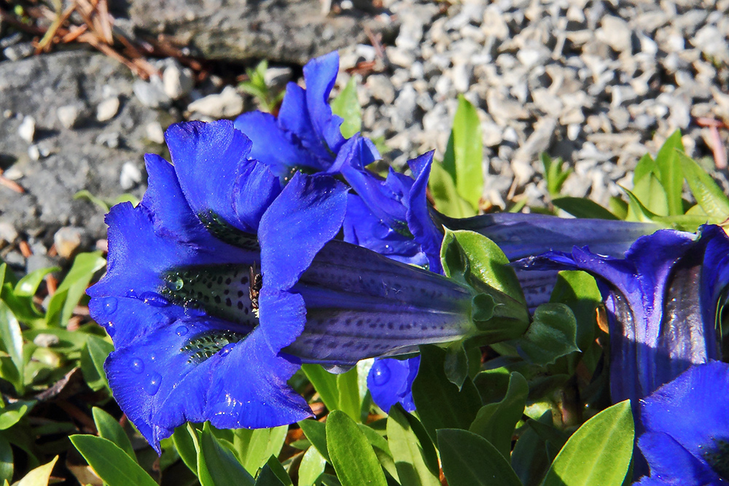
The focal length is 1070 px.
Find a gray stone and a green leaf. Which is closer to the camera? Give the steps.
Gray stone: pixel (219, 104), depth ≈ 22.1 cm
Green leaf: pixel (466, 153), depth ≈ 18.6 cm
Comparison: 18.6 < 22.1
Answer: green leaf
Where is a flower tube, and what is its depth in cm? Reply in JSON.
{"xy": [248, 289], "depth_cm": 13.2}
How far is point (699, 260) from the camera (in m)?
0.128
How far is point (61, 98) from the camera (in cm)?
22.0
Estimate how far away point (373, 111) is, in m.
0.220
